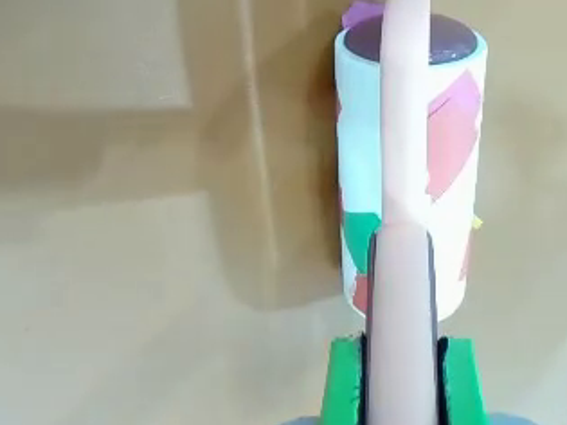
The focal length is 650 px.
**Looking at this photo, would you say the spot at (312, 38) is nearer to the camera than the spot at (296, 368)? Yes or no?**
Yes

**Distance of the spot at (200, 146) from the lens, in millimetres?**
190 millimeters

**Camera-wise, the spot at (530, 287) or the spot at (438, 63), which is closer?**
The spot at (438, 63)

